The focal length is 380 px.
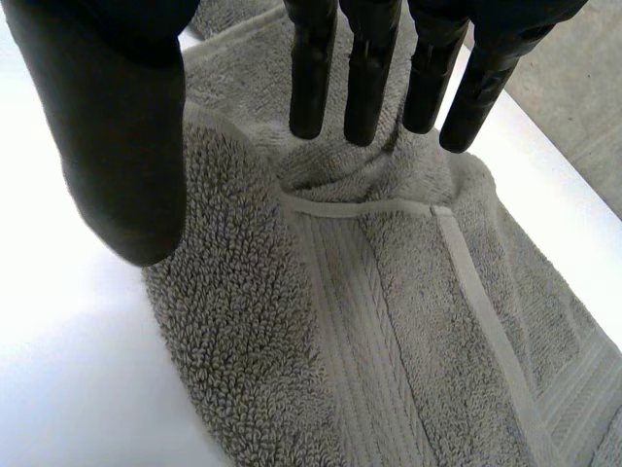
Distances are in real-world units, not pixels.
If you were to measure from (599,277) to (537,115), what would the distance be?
336mm

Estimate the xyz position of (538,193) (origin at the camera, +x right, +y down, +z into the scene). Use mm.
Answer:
(252, -40, 414)

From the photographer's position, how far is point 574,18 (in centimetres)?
54.7

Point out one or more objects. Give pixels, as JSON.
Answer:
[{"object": "ribbed hem band", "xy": [360, 320]}]

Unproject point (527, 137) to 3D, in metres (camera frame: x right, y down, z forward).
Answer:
(0.304, -0.128, 0.526)

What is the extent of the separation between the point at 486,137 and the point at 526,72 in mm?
263

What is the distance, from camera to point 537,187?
1.389 feet

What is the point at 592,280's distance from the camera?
0.345 m

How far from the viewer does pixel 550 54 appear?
0.575 metres

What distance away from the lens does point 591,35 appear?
0.533 m

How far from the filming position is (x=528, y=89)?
603 millimetres

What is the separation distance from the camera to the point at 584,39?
539 mm

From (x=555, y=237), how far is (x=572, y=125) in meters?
0.296

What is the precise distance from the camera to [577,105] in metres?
0.549

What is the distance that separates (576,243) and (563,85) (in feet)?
1.023
